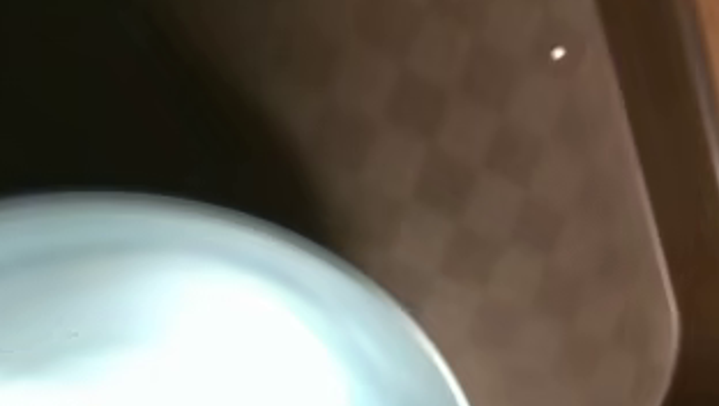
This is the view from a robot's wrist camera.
How far back from the lens is pixel [554, 252] (cm)?
Answer:
16.9 centimetres
Which sits further from the lens, pixel [254, 121] or pixel [616, 356]?
Answer:
Pixel [616, 356]
Is pixel [496, 100] less than 40 centimetres from the camera? Reply YES or NO.
Answer:
YES
Quick check: how far is pixel [554, 252] from pixel [616, 356] (cm)?
Answer:
3.2 centimetres
Tell me the distance from the viewpoint to pixel [685, 257]. Measure in cm.
Answer:
17.4 centimetres
Compute the depth of pixel [118, 397] in camera coordinates. Measure in cm.
Answer:
14.1 centimetres
Need depth of pixel [432, 3] from the camera. Measure in cm.
Answer:
15.7 centimetres
